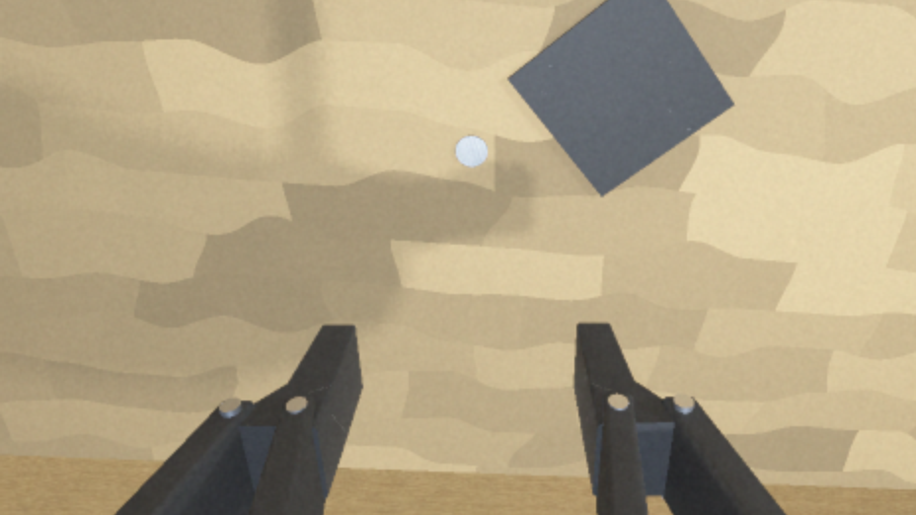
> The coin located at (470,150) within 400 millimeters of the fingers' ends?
Yep.
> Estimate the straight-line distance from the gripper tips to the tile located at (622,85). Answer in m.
0.214 meters.
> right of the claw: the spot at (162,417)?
Nope.
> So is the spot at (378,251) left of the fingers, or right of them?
Left.
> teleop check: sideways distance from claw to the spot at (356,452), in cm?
10.5 centimeters left.
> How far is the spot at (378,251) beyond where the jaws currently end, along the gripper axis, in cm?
19.9 centimeters.
